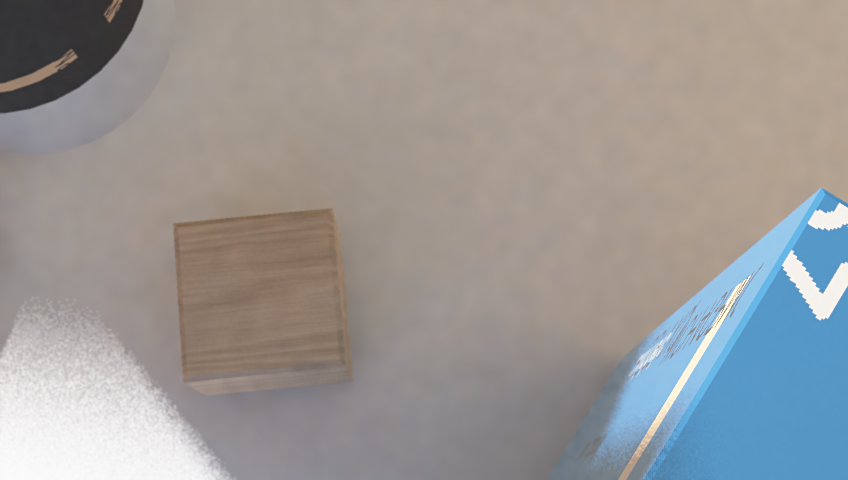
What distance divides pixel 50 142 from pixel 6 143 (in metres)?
0.012

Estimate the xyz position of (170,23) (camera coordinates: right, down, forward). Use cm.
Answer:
(-7.0, -6.0, 39.5)

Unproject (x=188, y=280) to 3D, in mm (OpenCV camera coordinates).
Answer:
(-58, 10, 348)

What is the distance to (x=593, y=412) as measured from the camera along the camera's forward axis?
35.9 centimetres

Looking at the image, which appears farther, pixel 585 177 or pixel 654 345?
pixel 585 177

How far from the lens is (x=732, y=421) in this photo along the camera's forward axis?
0.601ft

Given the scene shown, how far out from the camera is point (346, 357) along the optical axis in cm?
35.3

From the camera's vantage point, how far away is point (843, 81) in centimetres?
39.9

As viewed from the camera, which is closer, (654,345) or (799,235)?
(799,235)

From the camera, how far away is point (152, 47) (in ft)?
1.253

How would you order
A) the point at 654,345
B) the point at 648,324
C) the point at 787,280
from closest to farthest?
the point at 787,280 → the point at 654,345 → the point at 648,324

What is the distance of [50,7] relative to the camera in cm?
31.3

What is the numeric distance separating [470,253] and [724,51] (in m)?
0.092

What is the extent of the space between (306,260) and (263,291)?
0.042ft

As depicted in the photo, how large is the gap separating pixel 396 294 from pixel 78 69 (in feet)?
0.338

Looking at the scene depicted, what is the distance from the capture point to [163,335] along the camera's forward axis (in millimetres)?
385

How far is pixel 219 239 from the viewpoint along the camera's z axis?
1.149 feet

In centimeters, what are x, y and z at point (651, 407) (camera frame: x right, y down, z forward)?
(3.6, 2.7, 22.9)

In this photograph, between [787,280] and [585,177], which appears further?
[585,177]

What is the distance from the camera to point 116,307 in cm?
38.7

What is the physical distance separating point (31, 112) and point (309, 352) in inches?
3.69

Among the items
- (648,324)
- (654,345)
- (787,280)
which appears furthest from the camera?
(648,324)
